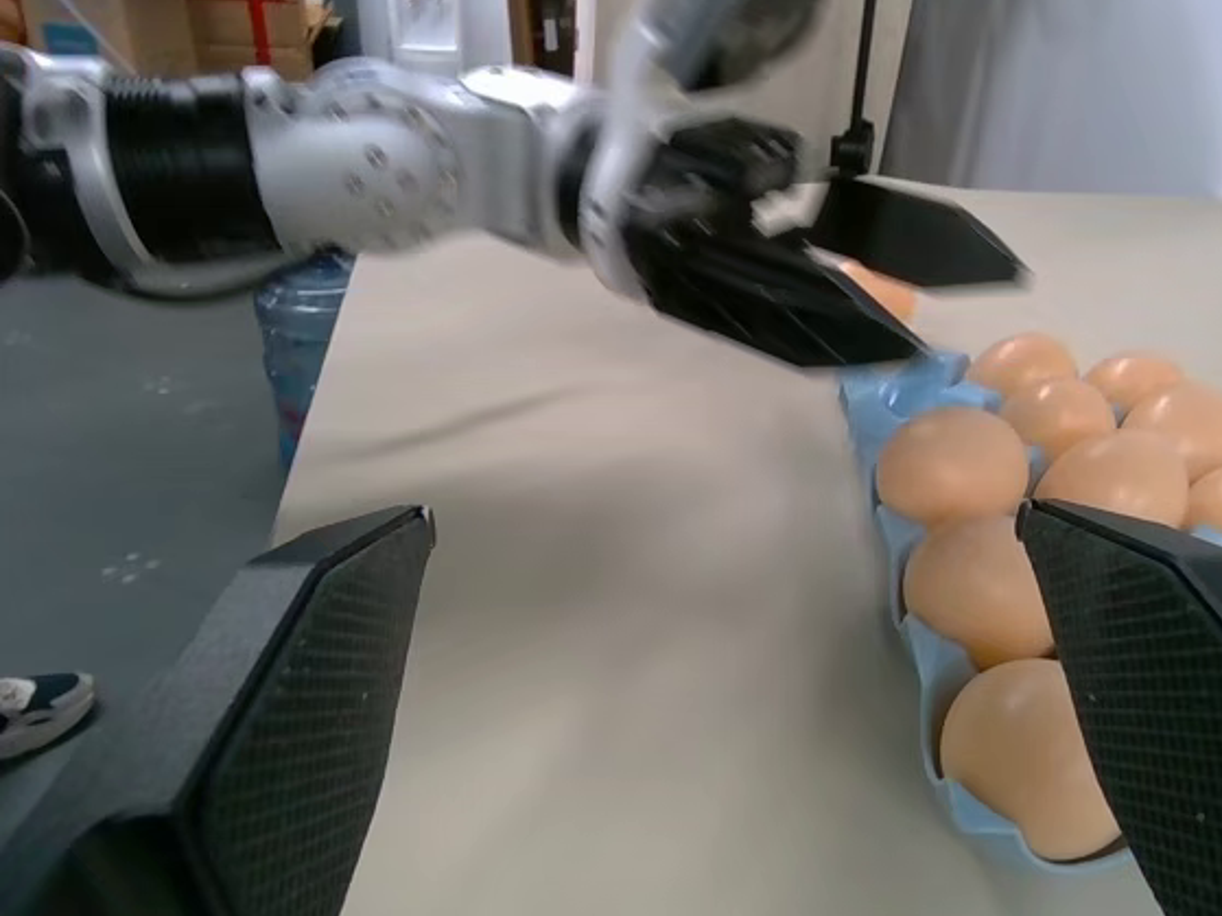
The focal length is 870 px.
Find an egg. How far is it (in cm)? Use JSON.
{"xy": [954, 464], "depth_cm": 25.7}
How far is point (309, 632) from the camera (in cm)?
7.0
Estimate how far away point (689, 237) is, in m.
0.245
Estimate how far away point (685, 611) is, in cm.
26.5
